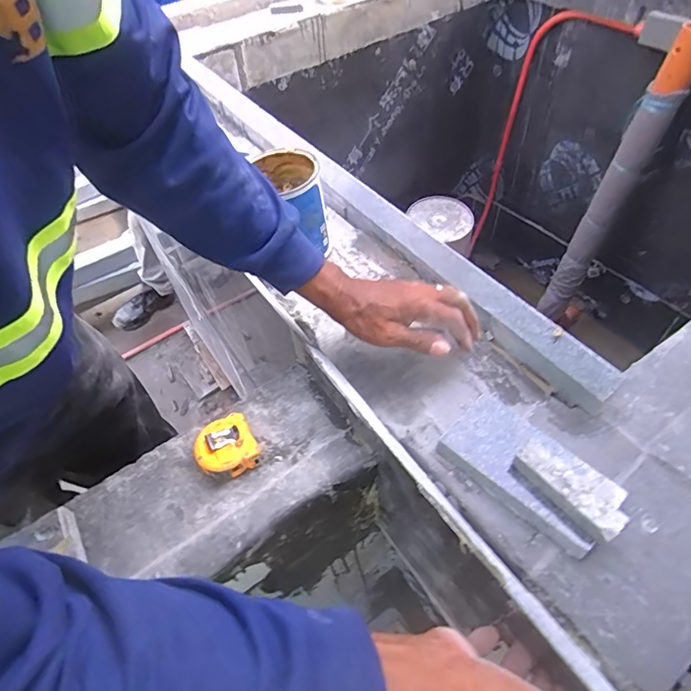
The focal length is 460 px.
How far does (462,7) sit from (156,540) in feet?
5.69

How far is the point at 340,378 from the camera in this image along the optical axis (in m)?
0.47

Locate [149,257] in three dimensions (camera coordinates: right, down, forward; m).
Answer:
(-0.765, -0.344, 1.801)

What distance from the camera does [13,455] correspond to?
0.43 meters

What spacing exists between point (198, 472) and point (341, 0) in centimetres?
136.0

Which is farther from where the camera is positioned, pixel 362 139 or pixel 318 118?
pixel 362 139

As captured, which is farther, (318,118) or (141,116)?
(318,118)

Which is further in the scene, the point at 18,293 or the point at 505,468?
the point at 505,468

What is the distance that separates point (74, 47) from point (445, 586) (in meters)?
0.55

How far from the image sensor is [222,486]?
0.46m

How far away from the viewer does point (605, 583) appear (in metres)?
0.38

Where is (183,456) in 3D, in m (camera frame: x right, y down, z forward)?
(-0.168, 0.115, 0.480)

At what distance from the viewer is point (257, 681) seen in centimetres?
25.5

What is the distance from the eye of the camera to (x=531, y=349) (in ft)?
1.64

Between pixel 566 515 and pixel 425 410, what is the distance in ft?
0.53

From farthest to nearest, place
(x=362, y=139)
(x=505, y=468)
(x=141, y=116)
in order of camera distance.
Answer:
(x=362, y=139) → (x=505, y=468) → (x=141, y=116)

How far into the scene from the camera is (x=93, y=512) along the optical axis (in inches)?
17.74

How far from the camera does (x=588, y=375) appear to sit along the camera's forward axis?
0.46 metres

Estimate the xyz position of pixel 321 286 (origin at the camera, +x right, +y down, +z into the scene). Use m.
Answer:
(-0.024, -0.059, 0.459)

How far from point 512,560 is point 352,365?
250 mm

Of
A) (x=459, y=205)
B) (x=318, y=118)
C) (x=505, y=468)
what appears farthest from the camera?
(x=459, y=205)

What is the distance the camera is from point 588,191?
1660mm

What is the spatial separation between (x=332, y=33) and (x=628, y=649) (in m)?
1.48
